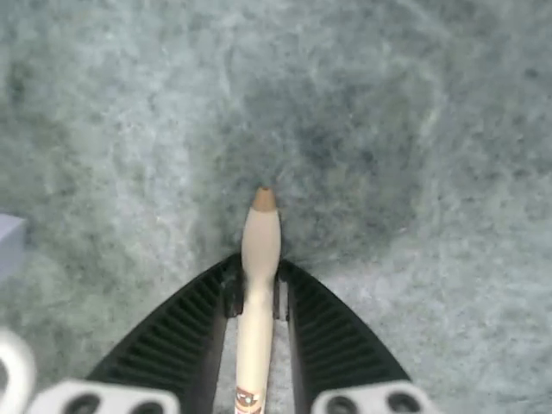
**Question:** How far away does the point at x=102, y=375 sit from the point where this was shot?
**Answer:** Its depth is about 7.8 cm.

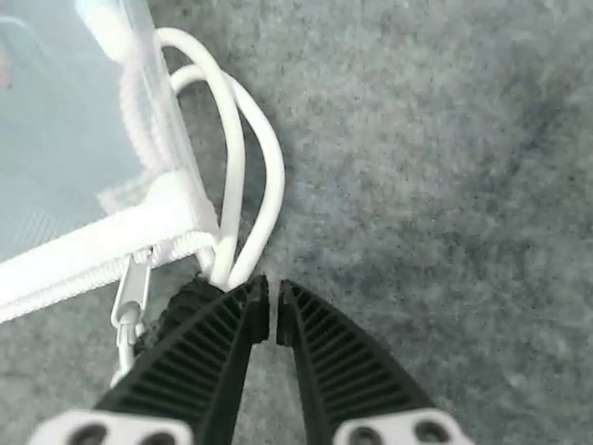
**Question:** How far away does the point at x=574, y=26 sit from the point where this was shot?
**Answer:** Its depth is about 14.3 cm.

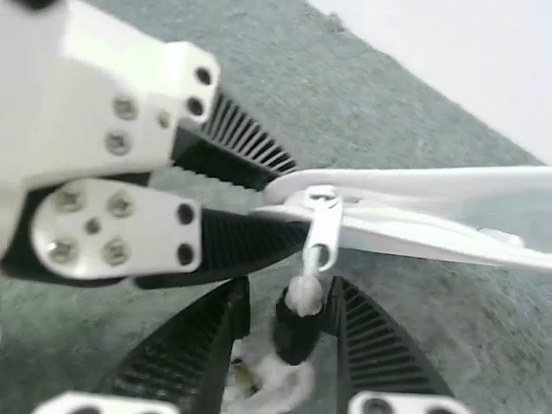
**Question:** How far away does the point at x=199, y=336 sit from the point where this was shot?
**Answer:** Its depth is about 9.7 cm.

